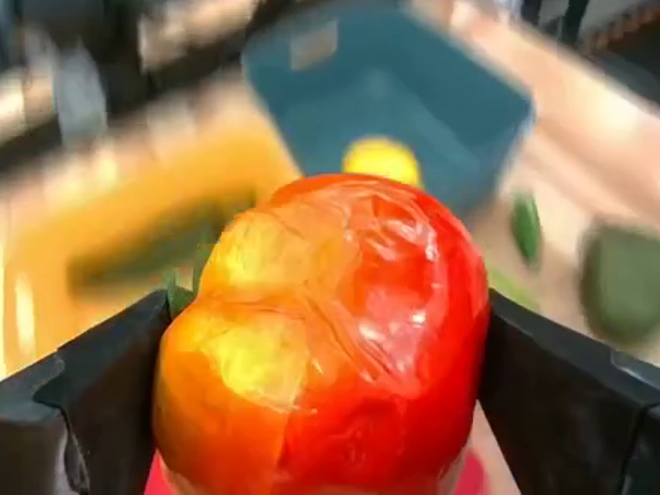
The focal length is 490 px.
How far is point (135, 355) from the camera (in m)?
0.08
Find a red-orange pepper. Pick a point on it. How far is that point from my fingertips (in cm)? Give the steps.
Where the fingertips would meet: pixel (319, 316), depth ≈ 11.0 cm
Red-orange pepper: pixel (322, 337), depth ≈ 7.6 cm
Ahead = object depth - fingertip depth = 7.6 - 11.0 = -3.4 cm
Right of the fingertips ≈ -0.3 cm
Down from the fingertips ≈ -0.2 cm
Distance = sqrt(ahead^2 + right^2 + down^2) = sqrt((-3.4)^2 + (-0.3)^2 + (-0.2)^2) = 3.4 cm
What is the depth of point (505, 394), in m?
0.09
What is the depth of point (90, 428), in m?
0.07
